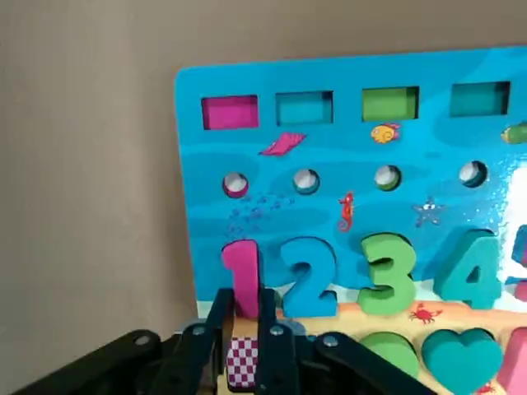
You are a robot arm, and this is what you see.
the toy board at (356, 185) side-to-side offset from the jaws: 50 mm right
Tool tip up/down in camera frame to the toy board: up
